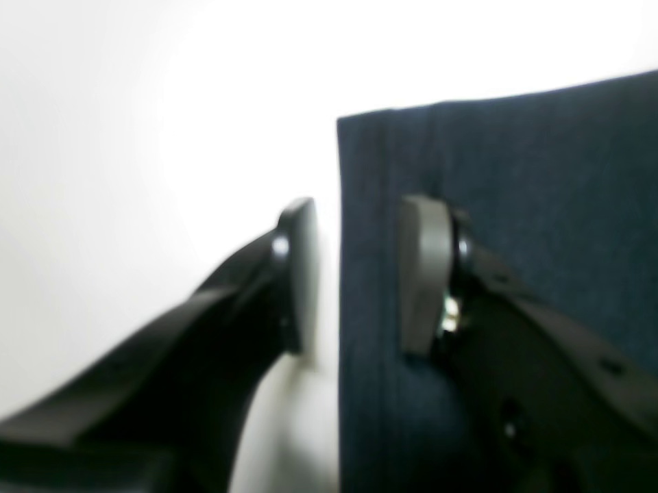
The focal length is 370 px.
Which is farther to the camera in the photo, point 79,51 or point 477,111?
point 79,51

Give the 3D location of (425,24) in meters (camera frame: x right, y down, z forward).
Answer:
(0.034, -0.078, 0.128)

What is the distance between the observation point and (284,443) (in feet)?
0.409

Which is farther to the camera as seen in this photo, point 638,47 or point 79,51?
point 79,51

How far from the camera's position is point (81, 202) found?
0.173 m

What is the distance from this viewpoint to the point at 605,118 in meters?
0.105

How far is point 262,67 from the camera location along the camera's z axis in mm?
148

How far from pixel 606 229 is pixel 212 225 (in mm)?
135

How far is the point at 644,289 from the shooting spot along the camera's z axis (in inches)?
3.90

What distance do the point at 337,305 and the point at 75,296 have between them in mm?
122

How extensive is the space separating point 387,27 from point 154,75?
0.330 ft

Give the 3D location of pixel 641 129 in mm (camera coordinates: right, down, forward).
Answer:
(93, -35, 102)

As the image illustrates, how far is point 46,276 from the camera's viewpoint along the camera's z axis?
0.177 m

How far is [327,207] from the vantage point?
123 mm

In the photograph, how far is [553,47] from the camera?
11.5 cm

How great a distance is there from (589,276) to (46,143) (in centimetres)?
23.0

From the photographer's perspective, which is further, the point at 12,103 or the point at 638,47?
the point at 12,103

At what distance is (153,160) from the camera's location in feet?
0.531

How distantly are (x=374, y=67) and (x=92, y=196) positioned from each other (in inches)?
5.17

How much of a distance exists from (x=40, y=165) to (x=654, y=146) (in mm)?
244

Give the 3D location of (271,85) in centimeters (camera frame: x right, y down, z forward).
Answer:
(-2.2, -6.1, 14.6)
